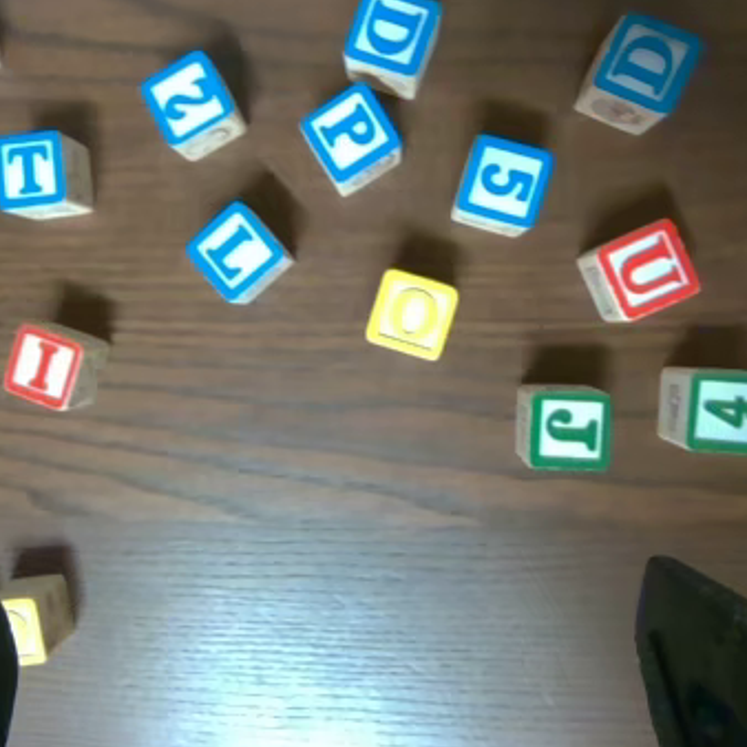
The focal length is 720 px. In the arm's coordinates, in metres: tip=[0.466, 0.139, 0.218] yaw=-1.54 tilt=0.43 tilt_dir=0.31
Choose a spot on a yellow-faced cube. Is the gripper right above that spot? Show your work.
Yellow-faced cube: at (414, 308)
Spot straight below the gripper: (368, 443)
Offset right in the image ~ 0.019 m
Offset up in the image ~ 0.057 m
Image right, in the arm's axes = (cos(yaw), sin(yaw)) = (cos(-1.54), sin(-1.54)) = (0.031, -1.000)
Image up, in the arm's axes = (-sin(yaw), cos(yaw)) = (1.000, 0.031)
Move = offset right * image right + offset up * image up = 0.019 * (0.031, -1.000) + 0.057 * (1.000, 0.031) = (0.058, -0.017) m
Target = tip + move = (0.466, 0.139) + (0.058, -0.017) = (0.524, 0.122) m
Distance to move = sqrt(0.058**2 + (-0.017)**2) = 0.060 m
Lined up (within 0.02 m)? 0.060 >= 0.02, so no
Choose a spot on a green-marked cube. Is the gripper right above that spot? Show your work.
Green-marked cube: at (562, 412)
Spot straight below the gripper: (368, 443)
Offset right in the image ~ 0.077 m
Offset up in the image ~ 0.018 m
Image right, in the arm's axes = (cos(yaw), sin(yaw)) = (cos(-1.54), sin(-1.54)) = (0.031, -1.000)
Image up, in the arm's axes = (-sin(yaw), cos(yaw)) = (1.000, 0.031)
Move = offset right * image right + offset up * image up = 0.077 * (0.031, -1.000) + 0.018 * (1.000, 0.031) = (0.020, -0.076) m
Target = tip + move = (0.466, 0.139) + (0.020, -0.076) = (0.486, 0.063) m
Distance to move = sqrt(0.020**2 + (-0.076)**2) = 0.079 m
Lined up (within 0.02 m)? 0.079 >= 0.02, so no
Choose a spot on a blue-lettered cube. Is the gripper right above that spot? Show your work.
Blue-lettered cube: at (36, 158)
Spot straight below the gripper: (368, 443)
Offset right in the image ~ -0.136 m
Offset up in the image ~ 0.120 m
Image right, in the arm's axes = (cos(yaw), sin(yaw)) = (cos(-1.54), sin(-1.54)) = (0.031, -1.000)
Image up, in the arm's axes = (-sin(yaw), cos(yaw)) = (1.000, 0.031)
Move = offset right * image right + offset up * image up = -0.136 * (0.031, -1.000) + 0.120 * (1.000, 0.031) = (0.116, 0.140) m
Target = tip + move = (0.466, 0.139) + (0.116, 0.140) = (0.582, 0.279) m
Distance to move = sqrt(0.116**2 + 0.140**2) = 0.182 m
Lined up (within 0.02 m)? 0.182 >= 0.02, so no
